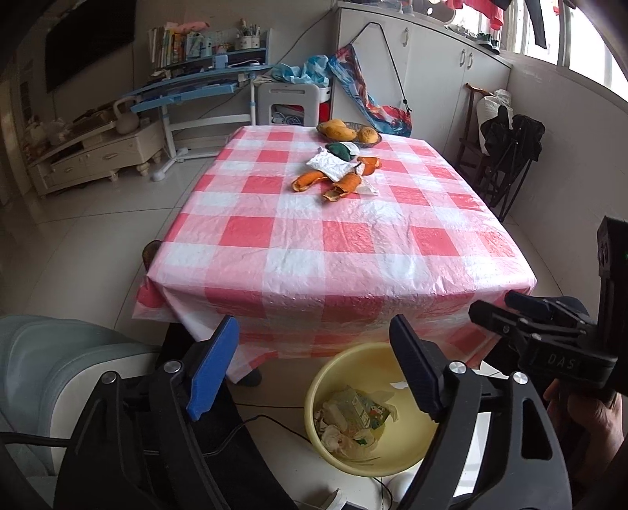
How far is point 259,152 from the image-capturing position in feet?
1.377

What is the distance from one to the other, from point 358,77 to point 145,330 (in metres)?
1.425

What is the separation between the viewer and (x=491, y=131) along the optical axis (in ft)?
2.823

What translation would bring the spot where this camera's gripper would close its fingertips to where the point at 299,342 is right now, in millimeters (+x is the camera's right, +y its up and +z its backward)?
(-17, -83, -182)

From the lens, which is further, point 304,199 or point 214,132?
point 214,132

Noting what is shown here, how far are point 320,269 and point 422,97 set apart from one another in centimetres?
142.3

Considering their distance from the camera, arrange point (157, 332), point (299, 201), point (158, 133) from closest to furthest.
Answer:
point (299, 201) → point (157, 332) → point (158, 133)

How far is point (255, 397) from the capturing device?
488 mm

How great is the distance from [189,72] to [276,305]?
5.180 feet

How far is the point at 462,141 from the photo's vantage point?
1213 mm

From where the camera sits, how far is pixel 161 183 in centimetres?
115.2

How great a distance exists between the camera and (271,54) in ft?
3.487

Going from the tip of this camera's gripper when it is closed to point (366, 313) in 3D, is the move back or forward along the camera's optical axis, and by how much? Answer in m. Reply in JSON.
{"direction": "forward", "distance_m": 0.097}

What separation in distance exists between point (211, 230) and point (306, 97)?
111.1 cm

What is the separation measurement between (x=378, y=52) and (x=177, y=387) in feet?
4.774

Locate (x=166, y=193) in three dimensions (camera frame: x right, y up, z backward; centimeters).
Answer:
(-77.2, 32.4, -108.4)

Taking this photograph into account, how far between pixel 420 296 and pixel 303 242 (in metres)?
0.132

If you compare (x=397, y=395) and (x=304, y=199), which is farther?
(x=397, y=395)

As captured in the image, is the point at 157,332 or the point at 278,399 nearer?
the point at 278,399

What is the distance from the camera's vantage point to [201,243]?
0.792ft

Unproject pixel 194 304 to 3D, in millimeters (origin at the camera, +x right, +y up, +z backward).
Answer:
(-121, -51, -226)

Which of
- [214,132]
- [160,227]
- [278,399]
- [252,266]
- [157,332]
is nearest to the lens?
[252,266]

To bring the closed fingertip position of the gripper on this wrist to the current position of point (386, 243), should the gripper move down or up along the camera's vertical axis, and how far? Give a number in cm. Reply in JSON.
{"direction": "up", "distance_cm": 4.8}

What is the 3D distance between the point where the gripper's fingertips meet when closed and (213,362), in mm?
63

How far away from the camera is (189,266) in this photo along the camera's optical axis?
21.8cm

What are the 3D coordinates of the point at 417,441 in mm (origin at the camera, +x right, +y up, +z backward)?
(173, -306, -281)

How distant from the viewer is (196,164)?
1.314 metres
